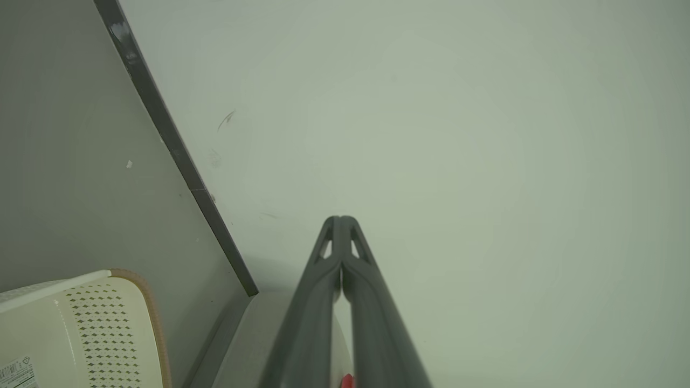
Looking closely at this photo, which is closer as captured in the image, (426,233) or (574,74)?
(574,74)

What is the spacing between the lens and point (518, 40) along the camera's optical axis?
413 mm

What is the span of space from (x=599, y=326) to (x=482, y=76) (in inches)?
32.78

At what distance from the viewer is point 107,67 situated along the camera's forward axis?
46.5cm

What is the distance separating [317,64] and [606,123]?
1.738 ft

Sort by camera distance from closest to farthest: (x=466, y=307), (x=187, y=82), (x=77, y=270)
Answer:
(x=77, y=270) < (x=187, y=82) < (x=466, y=307)

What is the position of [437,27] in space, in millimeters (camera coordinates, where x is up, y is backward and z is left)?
(259, -424, -154)

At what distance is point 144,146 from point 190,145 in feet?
0.28

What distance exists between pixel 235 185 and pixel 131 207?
20.9 cm

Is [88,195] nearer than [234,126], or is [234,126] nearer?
[88,195]

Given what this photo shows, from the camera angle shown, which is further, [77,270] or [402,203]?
[402,203]

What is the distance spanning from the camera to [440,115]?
49.8cm

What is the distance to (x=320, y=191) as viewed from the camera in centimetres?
62.1

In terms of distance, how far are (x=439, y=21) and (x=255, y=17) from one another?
308mm

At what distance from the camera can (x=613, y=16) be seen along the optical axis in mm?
368

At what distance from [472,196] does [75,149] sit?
0.74 m

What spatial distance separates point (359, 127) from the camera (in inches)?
20.88

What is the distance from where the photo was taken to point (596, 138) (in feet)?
1.53

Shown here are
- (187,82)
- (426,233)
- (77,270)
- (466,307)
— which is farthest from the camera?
(466,307)

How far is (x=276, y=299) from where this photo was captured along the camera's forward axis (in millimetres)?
681

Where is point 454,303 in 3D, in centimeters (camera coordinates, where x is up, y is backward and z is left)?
(-34.4, -75.9, -32.3)

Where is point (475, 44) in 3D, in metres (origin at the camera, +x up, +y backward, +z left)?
(0.234, -0.429, -0.218)

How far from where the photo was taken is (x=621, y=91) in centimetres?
42.0
